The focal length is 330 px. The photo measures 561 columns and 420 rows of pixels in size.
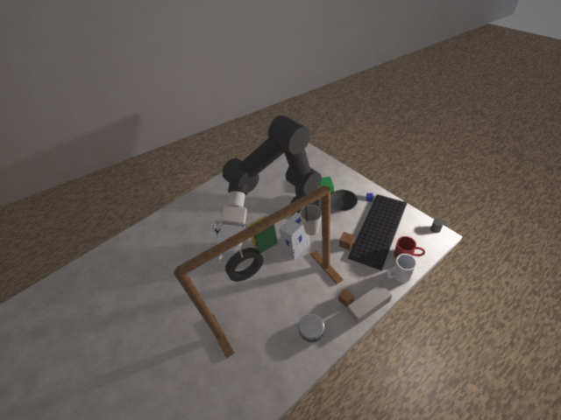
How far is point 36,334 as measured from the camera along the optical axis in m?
1.206

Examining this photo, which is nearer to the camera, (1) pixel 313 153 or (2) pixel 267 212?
(2) pixel 267 212

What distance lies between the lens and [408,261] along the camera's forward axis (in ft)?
3.881

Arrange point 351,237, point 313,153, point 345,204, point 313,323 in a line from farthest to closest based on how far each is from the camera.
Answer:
point 313,153, point 345,204, point 351,237, point 313,323

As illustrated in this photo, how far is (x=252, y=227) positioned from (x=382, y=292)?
0.538 meters

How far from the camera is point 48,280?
135.9cm

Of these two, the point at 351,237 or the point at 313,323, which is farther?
the point at 351,237

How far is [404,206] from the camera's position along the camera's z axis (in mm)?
1400

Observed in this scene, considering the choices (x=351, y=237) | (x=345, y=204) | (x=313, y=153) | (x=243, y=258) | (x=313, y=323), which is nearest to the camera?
(x=243, y=258)

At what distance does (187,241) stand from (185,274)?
2.026 ft

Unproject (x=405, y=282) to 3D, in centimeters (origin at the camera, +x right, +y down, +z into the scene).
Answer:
(44.2, 25.6, 118.4)

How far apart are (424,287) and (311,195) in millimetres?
1555

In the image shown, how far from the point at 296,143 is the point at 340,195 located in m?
0.461

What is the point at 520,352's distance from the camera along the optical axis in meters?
1.822

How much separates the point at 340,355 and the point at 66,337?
958 mm

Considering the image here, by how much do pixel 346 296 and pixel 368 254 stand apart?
209mm

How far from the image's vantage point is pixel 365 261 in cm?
124.5

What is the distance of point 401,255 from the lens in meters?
1.164

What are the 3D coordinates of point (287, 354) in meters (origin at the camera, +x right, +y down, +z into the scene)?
(0.024, 0.462, 1.067)

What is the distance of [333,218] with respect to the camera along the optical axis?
1415 mm

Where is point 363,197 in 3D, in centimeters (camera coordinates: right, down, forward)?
(36.5, -5.6, 147.5)

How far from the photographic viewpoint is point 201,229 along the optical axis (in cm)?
145.1
